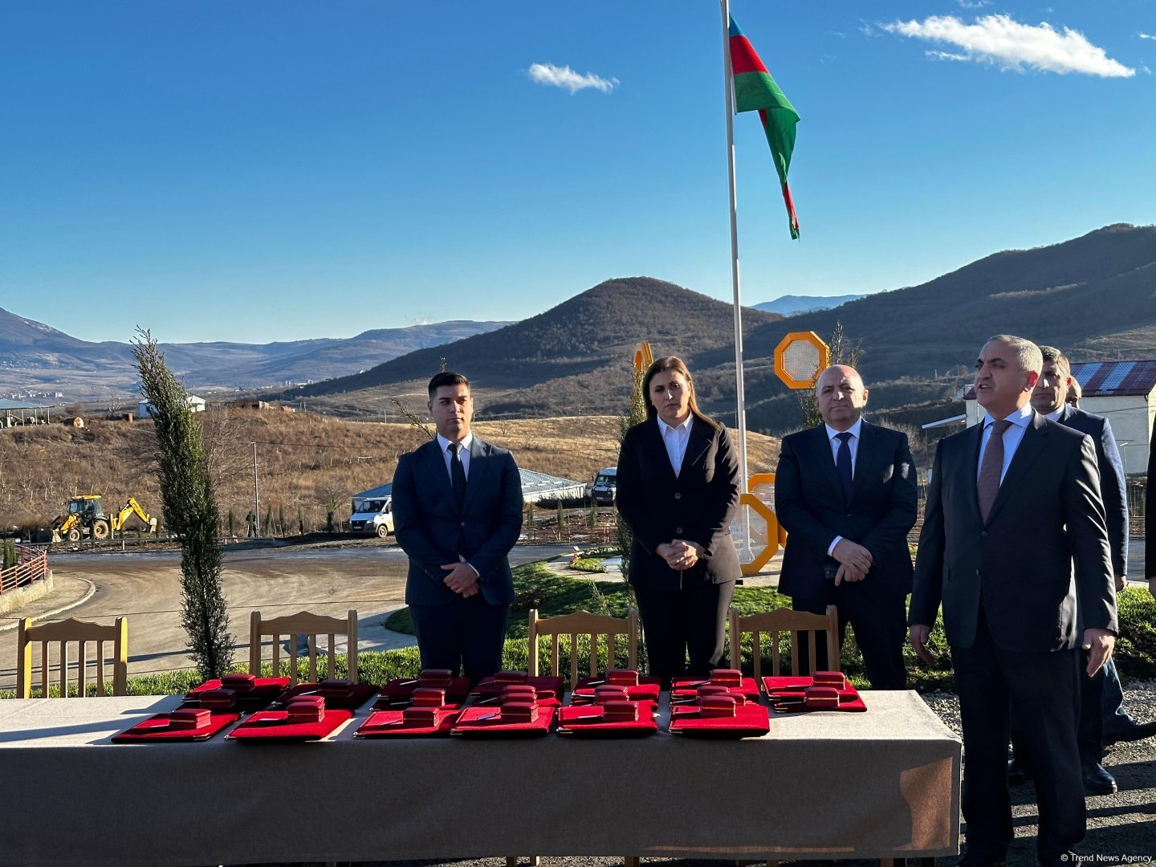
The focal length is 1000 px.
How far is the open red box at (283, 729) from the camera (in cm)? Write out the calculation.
Edges: (233, 728), (343, 724)
Physical size ≈ 32.5 cm
Size in the image = √((343 - 233)² + (728 - 724)²) = 110 px
Distance = focal length · physical size / size in the image = 1000 · 32.5 / 110 = 295.5 cm
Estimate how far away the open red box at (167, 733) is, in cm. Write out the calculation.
Edges: (111, 740), (239, 716)
Physical size ≈ 38.9 cm
Size in the image = √((239 - 111)² + (740 - 716)²) = 130 px
Distance = focal length · physical size / size in the image = 1000 · 38.9 / 130 = 299.2 cm
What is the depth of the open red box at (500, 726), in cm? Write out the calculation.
Edges: (455, 722), (553, 721)
Physical size ≈ 28.5 cm
Size in the image = √((553 - 455)² + (722 - 721)²) = 98 px
Distance = focal length · physical size / size in the image = 1000 · 28.5 / 98 = 290.8 cm
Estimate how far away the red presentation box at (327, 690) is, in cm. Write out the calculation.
Edges: (282, 694), (374, 694)
Physical size ≈ 31.3 cm
Size in the image = 374 - 282 = 92 px
Distance = focal length · physical size / size in the image = 1000 · 31.3 / 92 = 340.2 cm
